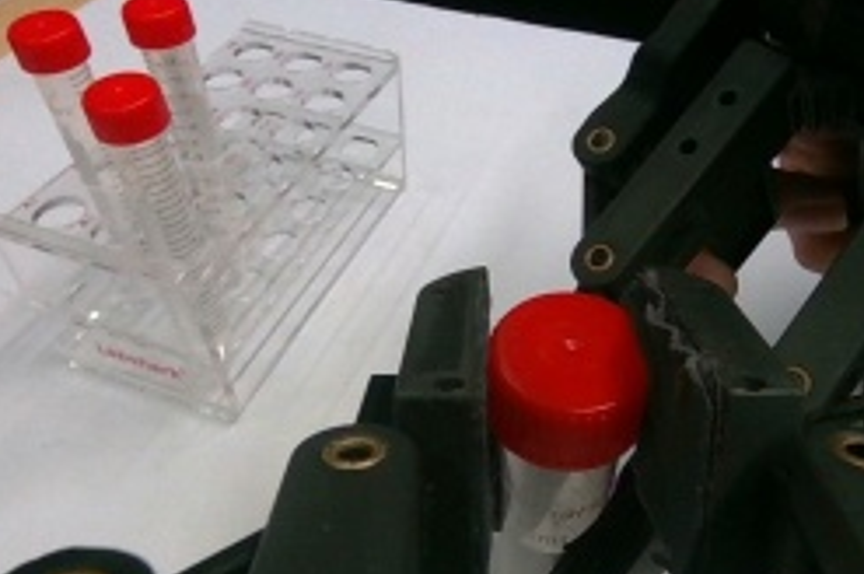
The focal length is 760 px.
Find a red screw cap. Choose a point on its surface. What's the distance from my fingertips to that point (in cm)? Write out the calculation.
Where the fingertips would meet: at (558, 359), depth ≈ 11.4 cm
Red screw cap: at (124, 106), depth ≈ 20.2 cm
Ahead = object depth − fingertip depth = 20.2 − 11.4 = 8.8 cm
Right of the fingertips ≈ -10.8 cm
Down from the fingertips ≈ -6.1 cm
Straight-line distance = √(ahead² + right² + down²) = √(8.8² + (-10.8)² + (-6.1)²) = 15.2 cm
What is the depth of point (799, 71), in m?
0.13
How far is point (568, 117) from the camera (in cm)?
42.8
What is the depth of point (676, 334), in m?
0.08
